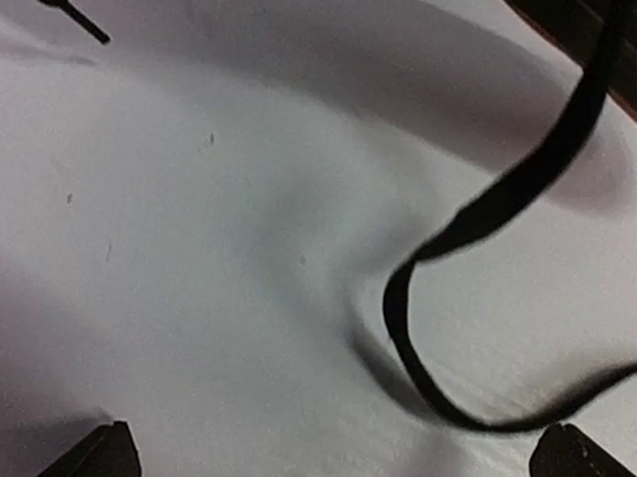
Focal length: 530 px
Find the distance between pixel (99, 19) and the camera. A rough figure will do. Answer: Roughly 15cm.
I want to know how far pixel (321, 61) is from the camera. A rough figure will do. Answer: Roughly 16cm.
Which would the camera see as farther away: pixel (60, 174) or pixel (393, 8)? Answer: Pixel (393, 8).
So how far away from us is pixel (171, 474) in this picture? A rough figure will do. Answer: Roughly 10cm.
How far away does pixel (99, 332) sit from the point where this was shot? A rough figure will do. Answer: Roughly 11cm.
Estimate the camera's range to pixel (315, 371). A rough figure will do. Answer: Roughly 12cm.
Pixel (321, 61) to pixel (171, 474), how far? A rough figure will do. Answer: Roughly 13cm.
